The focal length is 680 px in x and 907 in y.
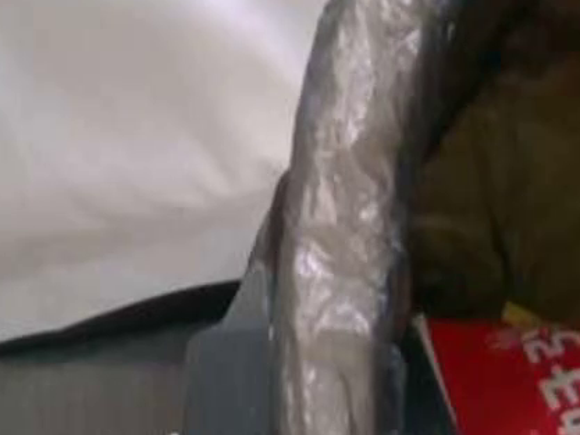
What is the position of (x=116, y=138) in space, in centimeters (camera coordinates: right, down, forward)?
(-6.7, -2.3, 26.0)

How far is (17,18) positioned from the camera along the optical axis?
0.221 meters

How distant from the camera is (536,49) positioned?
21.4 cm

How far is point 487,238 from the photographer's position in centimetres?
23.0

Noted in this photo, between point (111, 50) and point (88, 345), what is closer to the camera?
point (111, 50)

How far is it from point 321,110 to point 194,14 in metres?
0.153

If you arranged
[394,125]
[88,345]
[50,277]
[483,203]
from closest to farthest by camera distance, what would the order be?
1. [394,125]
2. [483,203]
3. [50,277]
4. [88,345]

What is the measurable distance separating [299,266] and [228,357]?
0.96 inches

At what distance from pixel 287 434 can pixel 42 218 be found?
7.85 inches

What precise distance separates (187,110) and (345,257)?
0.177 metres

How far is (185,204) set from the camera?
0.289m

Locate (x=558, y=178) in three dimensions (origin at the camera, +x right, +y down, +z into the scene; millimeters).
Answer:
(85, -9, 224)

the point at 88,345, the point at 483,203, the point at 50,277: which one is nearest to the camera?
the point at 483,203

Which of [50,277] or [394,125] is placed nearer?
[394,125]

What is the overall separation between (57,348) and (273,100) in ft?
0.613

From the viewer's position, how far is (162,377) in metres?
0.389

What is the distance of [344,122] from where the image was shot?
0.101m

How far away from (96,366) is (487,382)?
0.260 metres

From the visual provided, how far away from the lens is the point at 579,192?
0.225m

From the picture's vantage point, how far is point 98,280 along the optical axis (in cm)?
30.1

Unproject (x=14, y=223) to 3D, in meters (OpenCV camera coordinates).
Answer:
(-0.109, 0.002, 0.260)

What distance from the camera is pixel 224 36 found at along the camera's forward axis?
253 millimetres
